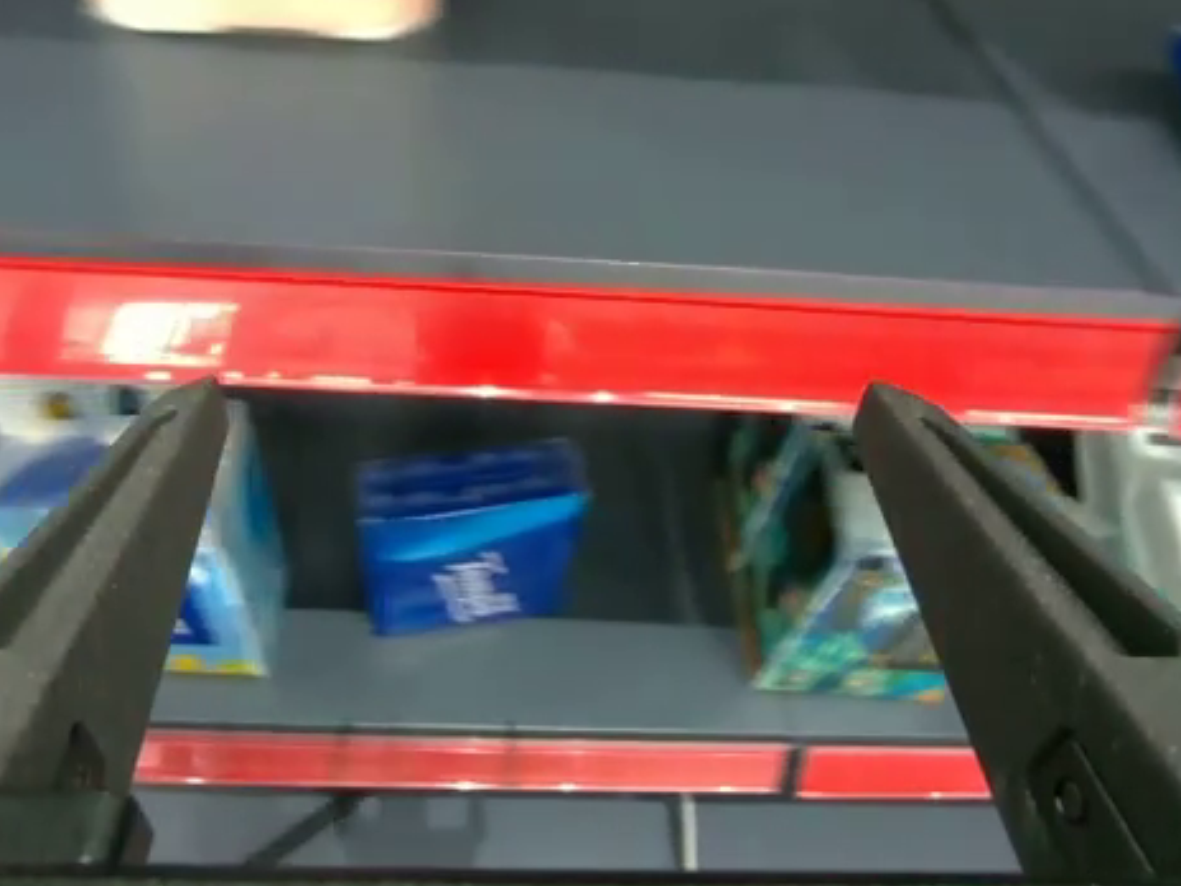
Which way should the gripper drift, left or right, to steer clear of the red edge strip? Left
If I add a logo on one half, which half keeps it off the red edge strip, left or right? Left
